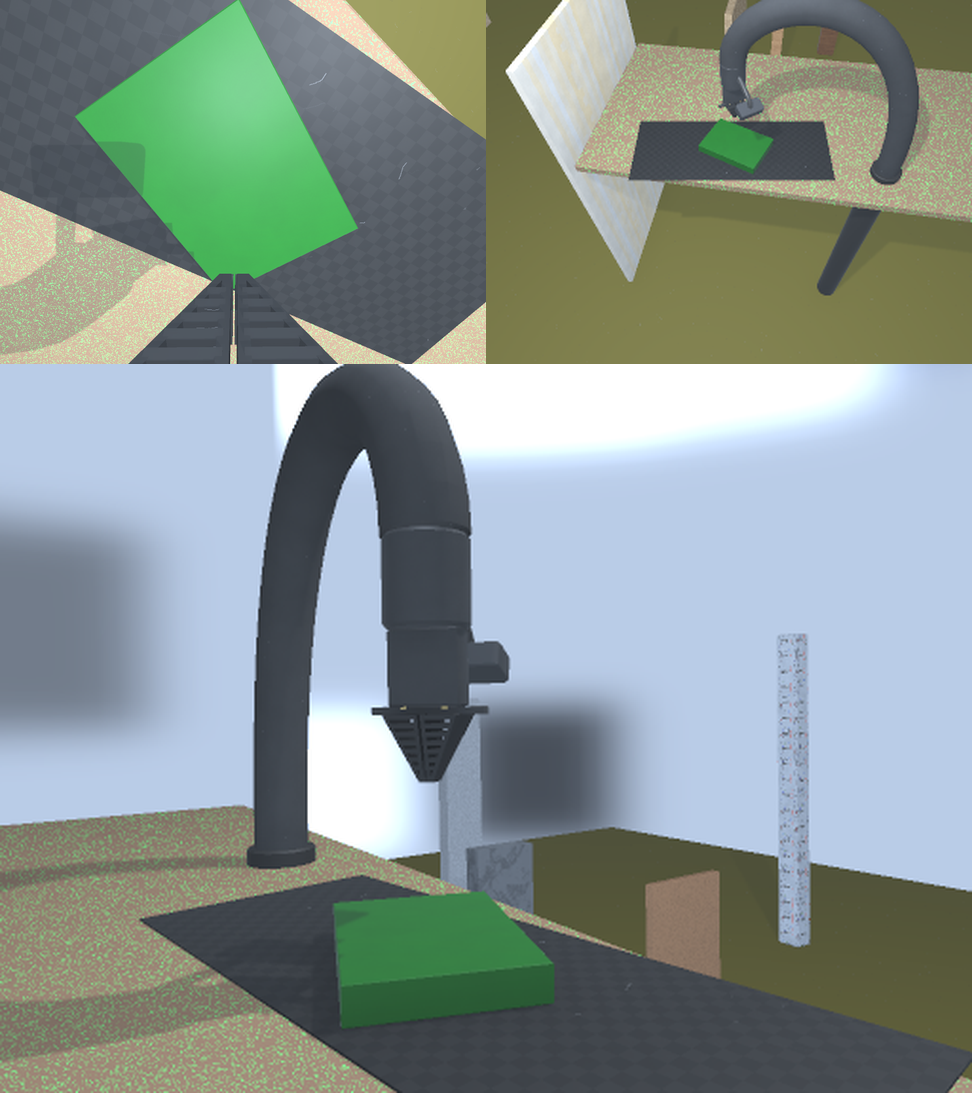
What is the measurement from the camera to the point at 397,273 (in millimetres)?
285

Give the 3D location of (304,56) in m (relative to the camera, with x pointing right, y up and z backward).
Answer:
(0.047, 0.096, -0.204)

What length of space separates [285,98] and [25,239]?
282 millimetres

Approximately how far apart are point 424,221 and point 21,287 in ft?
1.39

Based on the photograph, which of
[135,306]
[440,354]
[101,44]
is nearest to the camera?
[101,44]

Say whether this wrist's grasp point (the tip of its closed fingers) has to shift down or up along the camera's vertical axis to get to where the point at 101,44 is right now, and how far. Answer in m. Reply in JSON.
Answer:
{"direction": "up", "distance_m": 0.145}

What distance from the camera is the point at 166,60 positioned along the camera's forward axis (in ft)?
0.59

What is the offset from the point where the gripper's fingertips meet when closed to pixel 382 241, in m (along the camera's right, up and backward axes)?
(0.143, -0.017, -0.163)

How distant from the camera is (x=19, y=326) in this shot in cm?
30.9

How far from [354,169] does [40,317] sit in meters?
0.38

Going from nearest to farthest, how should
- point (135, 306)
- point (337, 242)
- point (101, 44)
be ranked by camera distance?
point (101, 44) < point (337, 242) < point (135, 306)

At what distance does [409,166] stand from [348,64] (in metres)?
0.11

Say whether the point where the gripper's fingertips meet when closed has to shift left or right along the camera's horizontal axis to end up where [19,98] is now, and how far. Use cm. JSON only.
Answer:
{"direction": "left", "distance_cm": 17.4}

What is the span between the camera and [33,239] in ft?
0.87

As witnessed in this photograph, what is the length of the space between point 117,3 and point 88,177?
0.14 meters

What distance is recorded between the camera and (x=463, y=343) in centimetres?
33.0

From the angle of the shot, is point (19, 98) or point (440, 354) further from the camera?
point (440, 354)

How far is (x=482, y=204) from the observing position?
0.835 feet

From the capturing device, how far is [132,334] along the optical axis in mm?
317

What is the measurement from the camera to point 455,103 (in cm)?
112.9

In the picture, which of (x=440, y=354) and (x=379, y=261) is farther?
(x=440, y=354)

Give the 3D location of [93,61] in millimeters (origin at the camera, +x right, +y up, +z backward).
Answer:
(-114, 92, -203)

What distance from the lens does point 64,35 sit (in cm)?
19.7

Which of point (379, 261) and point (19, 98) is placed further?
point (379, 261)

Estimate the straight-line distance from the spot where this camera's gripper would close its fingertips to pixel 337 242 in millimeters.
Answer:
191

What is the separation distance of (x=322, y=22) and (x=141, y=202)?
0.700ft

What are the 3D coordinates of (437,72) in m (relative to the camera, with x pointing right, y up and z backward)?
(0.789, 0.444, -1.082)
